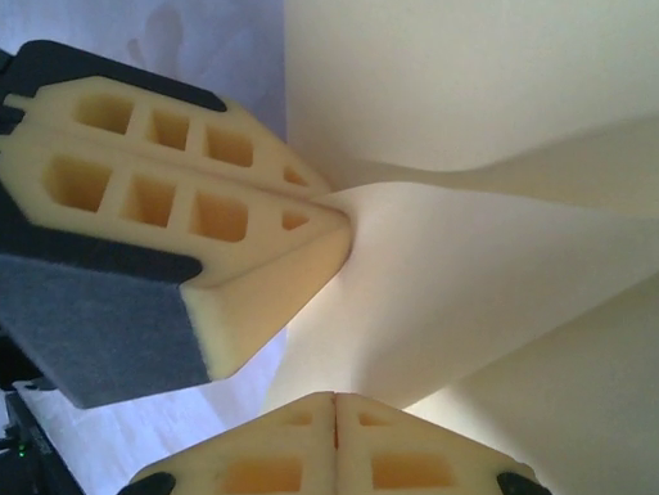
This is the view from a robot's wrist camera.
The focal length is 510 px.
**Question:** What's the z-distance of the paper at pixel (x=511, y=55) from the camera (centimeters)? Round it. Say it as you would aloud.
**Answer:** Eight centimetres.

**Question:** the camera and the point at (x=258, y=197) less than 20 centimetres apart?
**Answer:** Yes.

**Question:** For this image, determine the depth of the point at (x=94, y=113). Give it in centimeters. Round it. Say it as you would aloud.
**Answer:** Ten centimetres.

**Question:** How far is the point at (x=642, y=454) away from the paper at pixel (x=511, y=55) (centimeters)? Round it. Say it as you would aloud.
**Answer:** Six centimetres.

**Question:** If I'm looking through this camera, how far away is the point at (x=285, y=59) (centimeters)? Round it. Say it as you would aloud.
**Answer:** Twelve centimetres.

